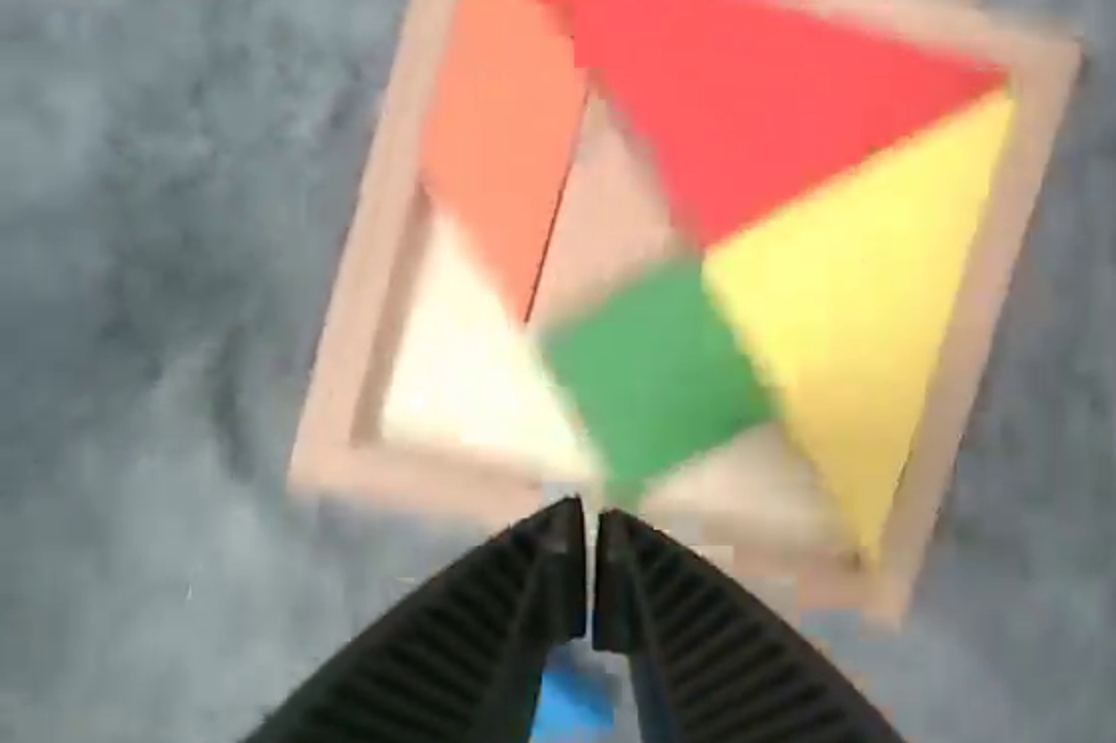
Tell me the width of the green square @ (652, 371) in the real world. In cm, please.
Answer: ~3.3 cm.
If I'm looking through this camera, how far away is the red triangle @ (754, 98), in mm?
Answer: ~172 mm.
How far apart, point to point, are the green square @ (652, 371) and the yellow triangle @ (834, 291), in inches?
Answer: ~1.5 in.
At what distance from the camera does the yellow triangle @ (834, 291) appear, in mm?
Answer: ~175 mm.
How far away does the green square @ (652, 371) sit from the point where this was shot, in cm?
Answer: ~17.3 cm.
